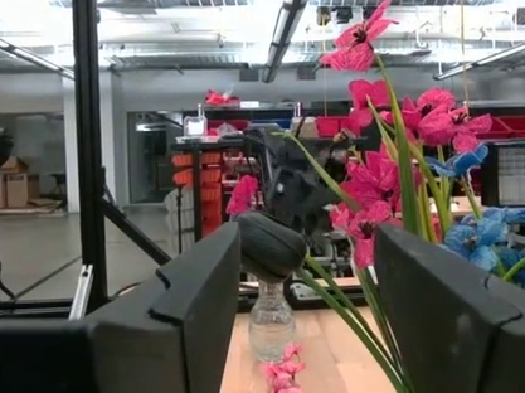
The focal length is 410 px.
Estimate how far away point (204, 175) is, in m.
2.601
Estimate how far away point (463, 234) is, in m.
0.191
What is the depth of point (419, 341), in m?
0.080
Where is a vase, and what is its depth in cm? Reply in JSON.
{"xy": [271, 328], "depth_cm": 59.9}
